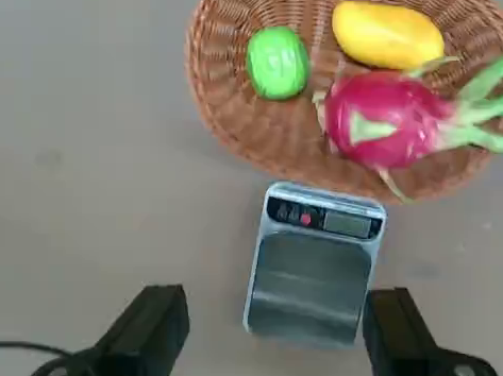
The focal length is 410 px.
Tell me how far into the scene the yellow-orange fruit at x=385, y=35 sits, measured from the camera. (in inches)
16.1 inches
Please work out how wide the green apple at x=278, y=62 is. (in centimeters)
6.5 centimeters
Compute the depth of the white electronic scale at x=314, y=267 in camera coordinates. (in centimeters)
50.7 centimeters
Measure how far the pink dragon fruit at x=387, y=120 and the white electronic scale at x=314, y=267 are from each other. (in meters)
0.224 meters
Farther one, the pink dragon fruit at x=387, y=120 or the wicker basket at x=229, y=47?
the wicker basket
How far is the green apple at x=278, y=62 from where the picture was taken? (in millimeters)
407 millimeters
